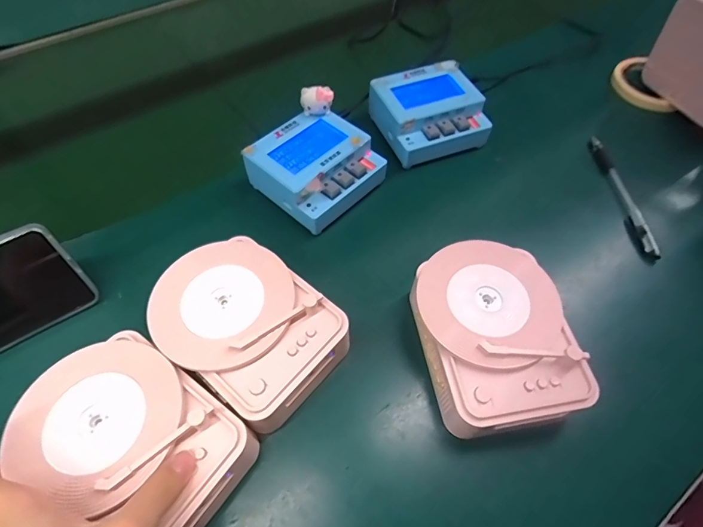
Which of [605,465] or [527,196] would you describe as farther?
[527,196]

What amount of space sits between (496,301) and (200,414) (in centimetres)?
21.2

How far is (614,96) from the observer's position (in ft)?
1.664

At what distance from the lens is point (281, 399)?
265 mm

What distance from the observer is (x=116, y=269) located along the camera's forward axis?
1.174 feet

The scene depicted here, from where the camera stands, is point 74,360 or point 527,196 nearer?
point 74,360

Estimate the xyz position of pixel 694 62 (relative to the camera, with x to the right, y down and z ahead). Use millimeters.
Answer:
(362, -212, 428)

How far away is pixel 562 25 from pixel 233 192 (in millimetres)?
575

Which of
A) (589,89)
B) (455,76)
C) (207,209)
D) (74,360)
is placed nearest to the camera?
(74,360)

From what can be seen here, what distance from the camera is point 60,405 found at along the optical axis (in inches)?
9.90

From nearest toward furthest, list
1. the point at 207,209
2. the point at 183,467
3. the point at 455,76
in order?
the point at 183,467 < the point at 207,209 < the point at 455,76

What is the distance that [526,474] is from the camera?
1.007 ft

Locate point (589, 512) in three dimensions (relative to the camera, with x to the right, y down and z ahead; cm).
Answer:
(16.6, 17.4, 28.4)

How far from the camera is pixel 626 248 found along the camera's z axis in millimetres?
382

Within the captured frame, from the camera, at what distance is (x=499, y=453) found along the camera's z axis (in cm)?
31.8

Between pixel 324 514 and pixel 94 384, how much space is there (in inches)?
7.53

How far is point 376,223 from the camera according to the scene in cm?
43.5

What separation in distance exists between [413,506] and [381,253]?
0.233m

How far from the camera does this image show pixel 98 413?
0.251 meters

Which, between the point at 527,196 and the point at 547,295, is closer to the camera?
the point at 547,295

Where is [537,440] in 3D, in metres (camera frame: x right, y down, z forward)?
(0.141, 0.135, 0.308)

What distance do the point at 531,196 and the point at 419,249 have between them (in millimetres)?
130

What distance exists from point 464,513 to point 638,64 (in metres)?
0.567
